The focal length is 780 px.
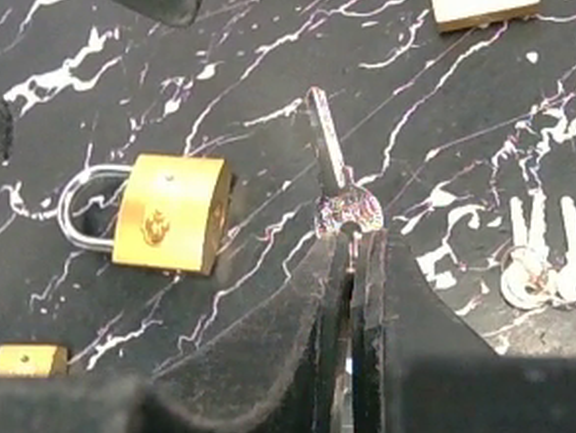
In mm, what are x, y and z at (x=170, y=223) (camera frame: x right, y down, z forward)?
(-46, 2, 321)

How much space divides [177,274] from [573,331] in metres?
0.16

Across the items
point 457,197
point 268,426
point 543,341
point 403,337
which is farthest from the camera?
point 457,197

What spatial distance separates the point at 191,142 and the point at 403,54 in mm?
102

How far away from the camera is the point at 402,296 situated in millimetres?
107

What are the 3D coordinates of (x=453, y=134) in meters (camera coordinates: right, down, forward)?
(0.069, -0.034, 0.317)

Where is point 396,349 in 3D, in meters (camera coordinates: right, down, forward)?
(0.012, 0.015, 0.086)

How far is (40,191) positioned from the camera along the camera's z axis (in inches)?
14.32

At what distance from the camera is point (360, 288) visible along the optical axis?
0.12m

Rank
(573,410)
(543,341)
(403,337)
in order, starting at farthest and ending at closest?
(543,341) > (403,337) > (573,410)

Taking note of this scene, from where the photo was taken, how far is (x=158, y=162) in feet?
1.09

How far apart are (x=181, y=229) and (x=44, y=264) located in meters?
0.07

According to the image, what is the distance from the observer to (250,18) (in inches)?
14.23

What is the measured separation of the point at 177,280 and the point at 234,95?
3.36 inches

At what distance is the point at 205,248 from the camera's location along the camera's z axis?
0.32 metres

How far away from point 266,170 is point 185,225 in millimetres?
43

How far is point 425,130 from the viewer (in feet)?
1.05

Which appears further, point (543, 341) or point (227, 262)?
point (227, 262)

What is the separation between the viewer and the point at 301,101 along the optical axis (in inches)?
13.44

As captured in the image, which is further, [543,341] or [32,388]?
[543,341]

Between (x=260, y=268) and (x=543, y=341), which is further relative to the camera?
(x=260, y=268)

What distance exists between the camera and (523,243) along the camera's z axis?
294 mm

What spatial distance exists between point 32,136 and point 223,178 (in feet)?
0.34
